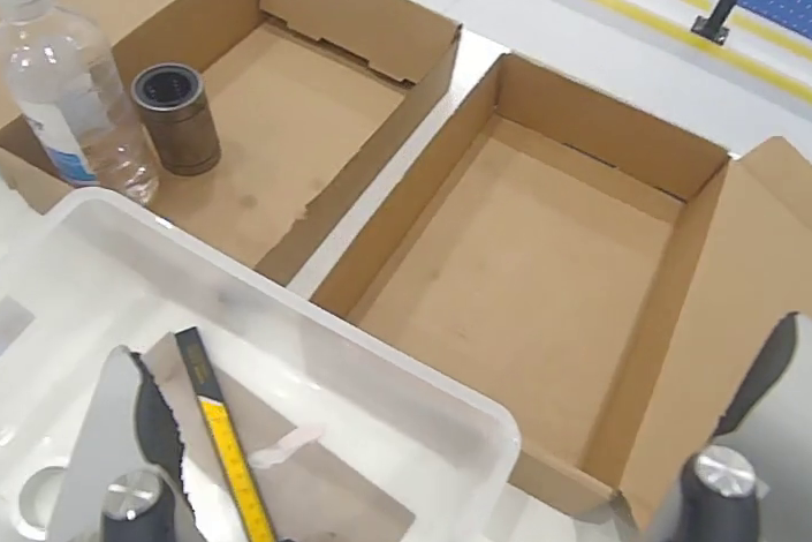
Question: Jaw opening for the dark cylinder? Use inches. Digits only.
Answer: 1.9

Question: Estimate the distance from the camera to the dark cylinder. Use inches. Digits only.
Answer: 16.7

